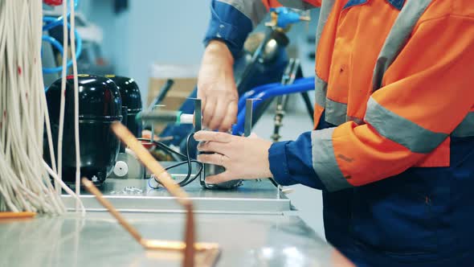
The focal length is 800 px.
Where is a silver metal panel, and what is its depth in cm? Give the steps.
Location: (199, 196)
Edges: (63, 196), (289, 201)
Span in pixels = sqrt((289 - 63)^2 + (201 - 196)^2) = 226 px
Real span ≈ 47.6 cm
Distance = focal length * real span / span in pixels = 800 * 47.6 / 226 = 168.5 cm
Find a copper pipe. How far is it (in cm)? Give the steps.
Location: (150, 162)
Edges: (113, 122), (188, 203)
Span in pixels = sqrt((188 - 113)^2 + (203 - 122)^2) = 110 px
Real span ≈ 16.5 cm
Distance = focal length * real span / span in pixels = 800 * 16.5 / 110 = 120.0 cm
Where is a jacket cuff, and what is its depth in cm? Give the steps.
Location: (279, 163)
Edges: (275, 142), (284, 185)
Span in pixels = sqrt((284 - 275)^2 + (185 - 142)^2) = 44 px
Real span ≈ 9.0 cm
Distance = focal length * real span / span in pixels = 800 * 9.0 / 44 = 163.6 cm
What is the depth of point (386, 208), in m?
1.714
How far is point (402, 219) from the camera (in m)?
1.699
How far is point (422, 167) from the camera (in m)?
1.683
